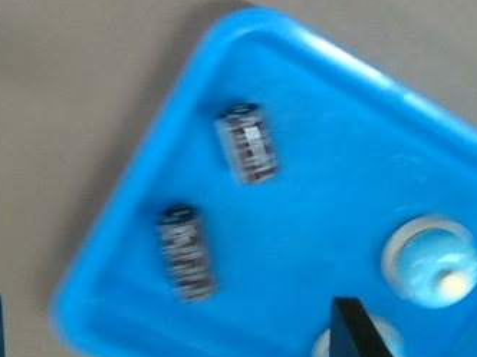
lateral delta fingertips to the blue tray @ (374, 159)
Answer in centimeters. Should be 13.2 centimeters to the right.
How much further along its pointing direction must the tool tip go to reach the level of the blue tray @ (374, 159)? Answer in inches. I'd say 9.1 inches.
